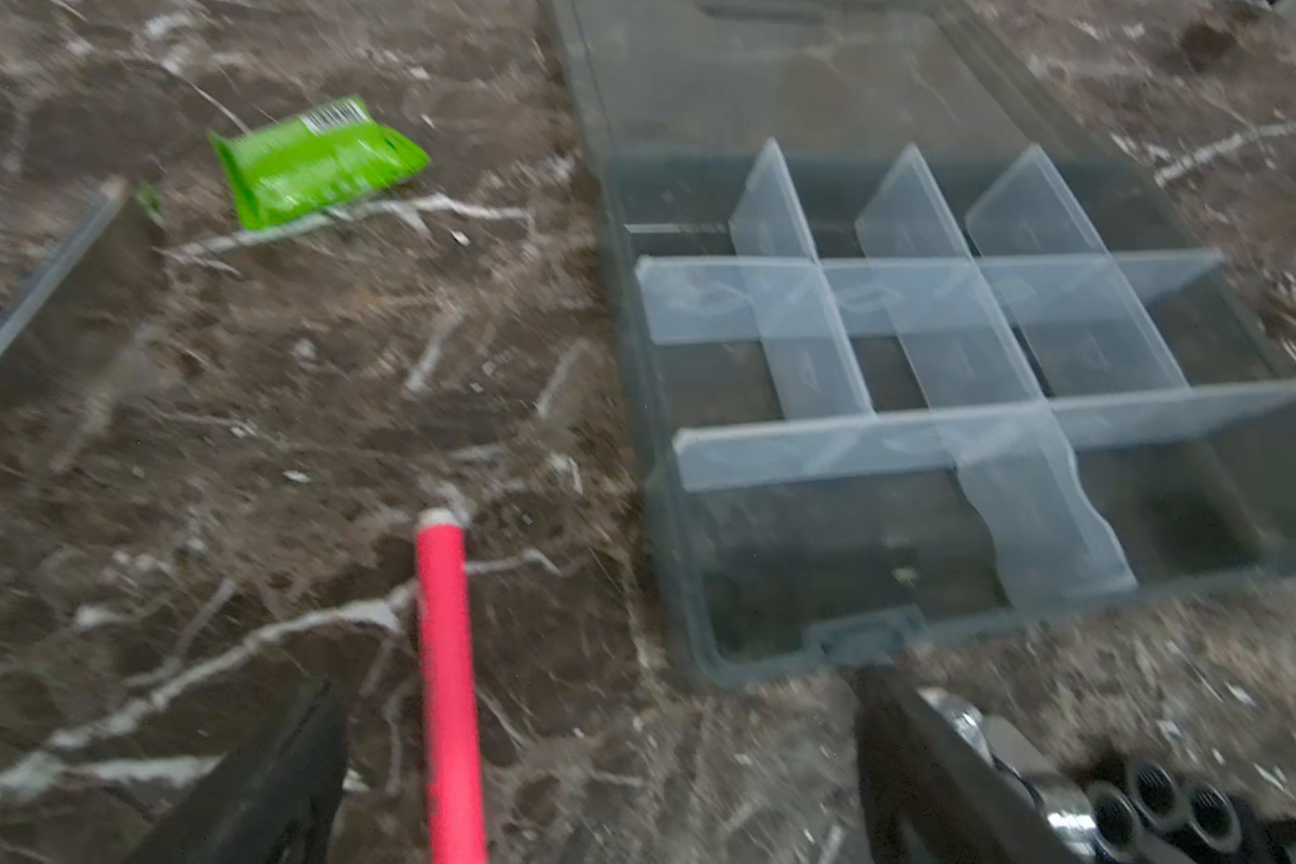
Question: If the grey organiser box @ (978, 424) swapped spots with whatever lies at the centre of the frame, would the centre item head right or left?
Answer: right

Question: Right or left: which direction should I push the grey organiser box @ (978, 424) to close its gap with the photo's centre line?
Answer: left

